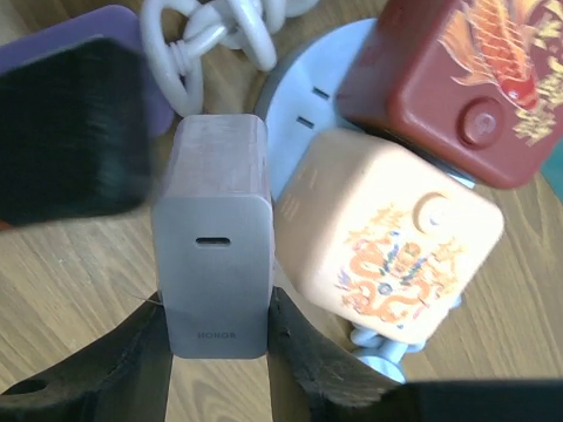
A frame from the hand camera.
Would the left-right distance between the cream cube socket located at (384, 239) and the purple power strip located at (113, 22) start shrinking if the cream cube socket located at (384, 239) rolled toward the left of the picture?
yes
From the camera's view, which way should the purple power strip located at (113, 22) not be slid if it is meant to get closer to the cream cube socket located at (384, 239) sideways: left or right?
left
